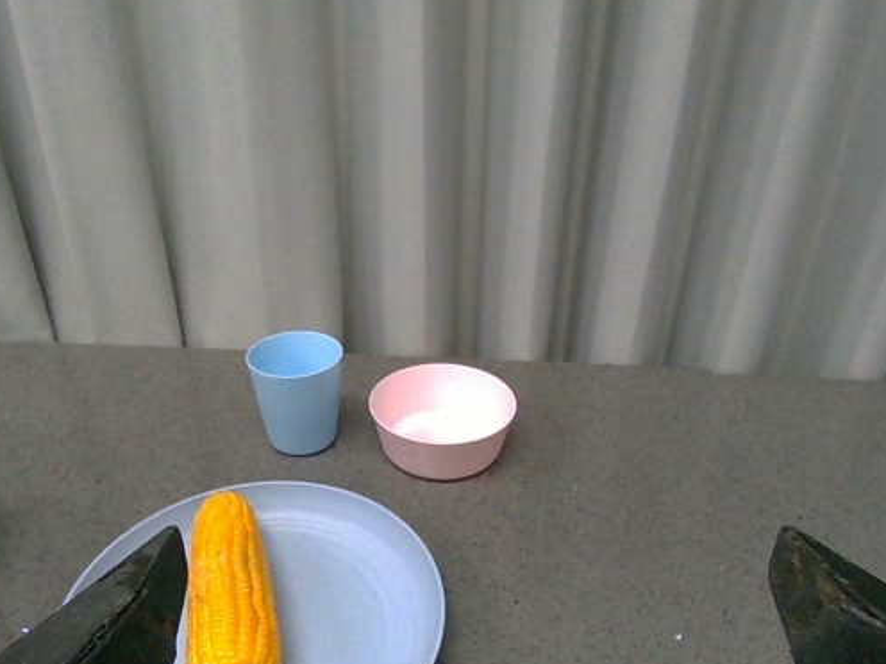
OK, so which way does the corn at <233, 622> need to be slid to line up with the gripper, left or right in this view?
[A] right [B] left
[A]
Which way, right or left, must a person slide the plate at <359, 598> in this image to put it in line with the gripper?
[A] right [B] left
[A]
